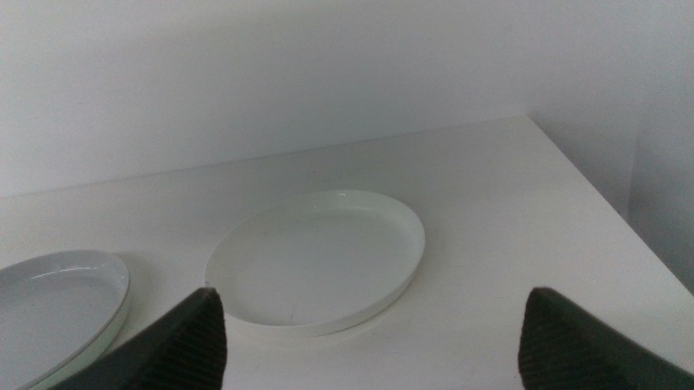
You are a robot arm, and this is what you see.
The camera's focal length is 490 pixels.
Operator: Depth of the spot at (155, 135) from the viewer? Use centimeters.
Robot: 63.1 cm
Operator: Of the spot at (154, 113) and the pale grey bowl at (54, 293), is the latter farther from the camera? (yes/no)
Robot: no
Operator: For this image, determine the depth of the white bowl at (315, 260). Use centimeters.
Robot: 41.8 cm
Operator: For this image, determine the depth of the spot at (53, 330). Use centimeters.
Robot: 39.3 cm
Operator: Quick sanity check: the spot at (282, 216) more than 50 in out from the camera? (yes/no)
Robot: no
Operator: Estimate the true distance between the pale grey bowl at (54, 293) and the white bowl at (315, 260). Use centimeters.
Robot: 23.8 cm
